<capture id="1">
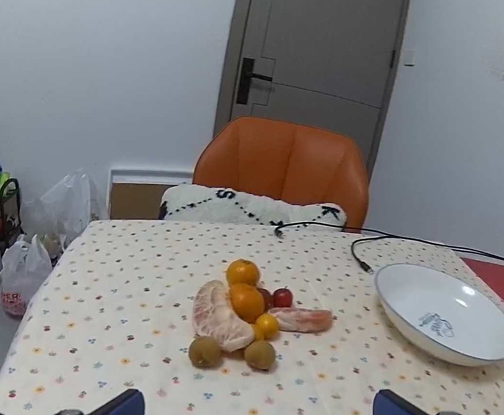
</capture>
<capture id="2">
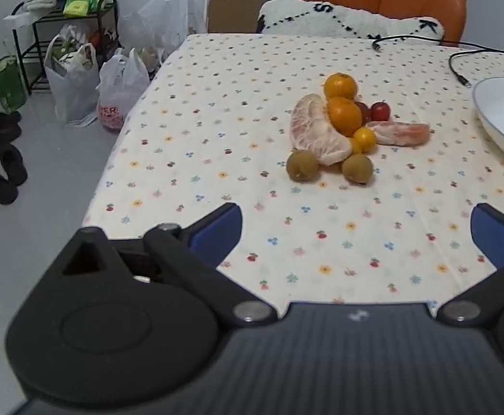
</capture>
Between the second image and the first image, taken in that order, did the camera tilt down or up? up
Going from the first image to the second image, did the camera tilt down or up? down
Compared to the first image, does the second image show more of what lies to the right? no
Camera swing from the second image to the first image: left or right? right
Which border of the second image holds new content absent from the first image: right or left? left
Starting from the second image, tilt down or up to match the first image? up
